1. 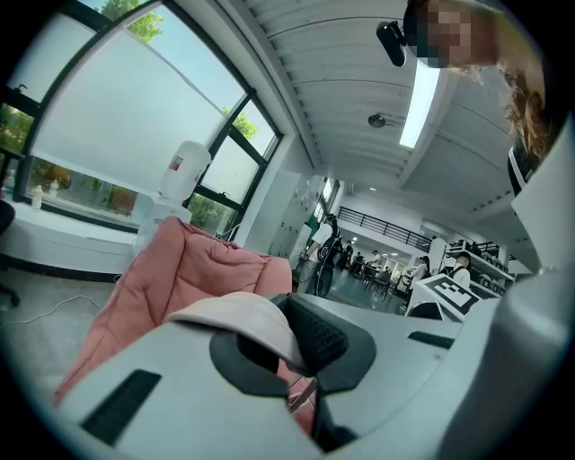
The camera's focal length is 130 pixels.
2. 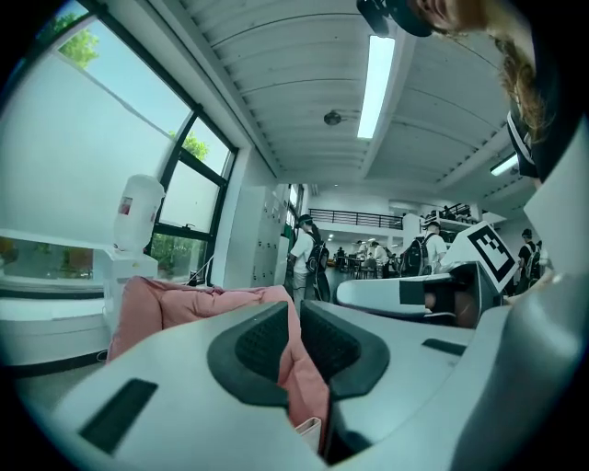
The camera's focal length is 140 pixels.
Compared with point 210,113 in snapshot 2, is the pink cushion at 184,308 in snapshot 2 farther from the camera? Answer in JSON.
{"result": false}
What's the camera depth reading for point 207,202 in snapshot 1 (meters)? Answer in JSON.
{"result_m": 1.74}
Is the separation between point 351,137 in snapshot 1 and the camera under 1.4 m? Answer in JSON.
{"result": false}
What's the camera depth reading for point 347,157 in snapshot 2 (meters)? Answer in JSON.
{"result_m": 2.50}
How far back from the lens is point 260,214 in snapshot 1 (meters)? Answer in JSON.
{"result_m": 2.08}
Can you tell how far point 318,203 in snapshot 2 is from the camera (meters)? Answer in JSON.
{"result_m": 4.42}
